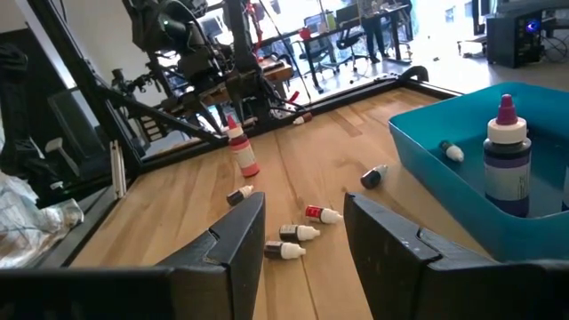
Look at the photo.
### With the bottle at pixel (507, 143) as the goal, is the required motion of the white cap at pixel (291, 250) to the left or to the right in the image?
Right.

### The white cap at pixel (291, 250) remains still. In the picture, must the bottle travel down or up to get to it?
Down.

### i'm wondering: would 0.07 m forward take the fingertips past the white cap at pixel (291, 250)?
No.

